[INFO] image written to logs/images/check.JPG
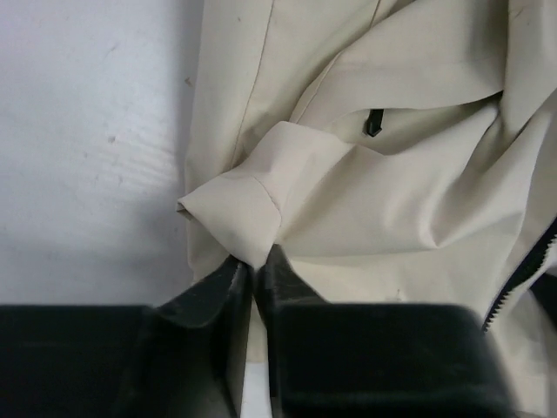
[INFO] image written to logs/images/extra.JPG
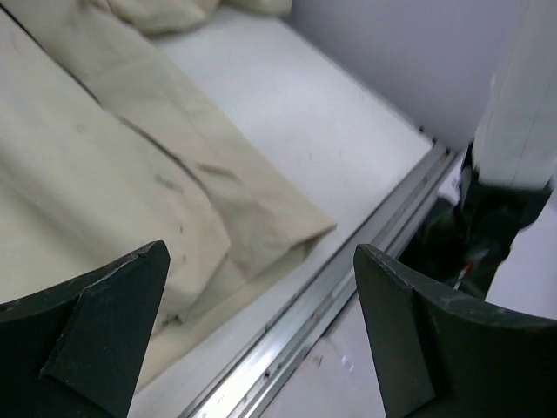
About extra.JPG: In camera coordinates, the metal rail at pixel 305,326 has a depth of 13.0 inches.
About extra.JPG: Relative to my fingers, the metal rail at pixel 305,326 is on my right.
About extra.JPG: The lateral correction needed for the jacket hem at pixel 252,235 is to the left.
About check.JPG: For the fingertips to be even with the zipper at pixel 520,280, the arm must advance 1.2 inches.
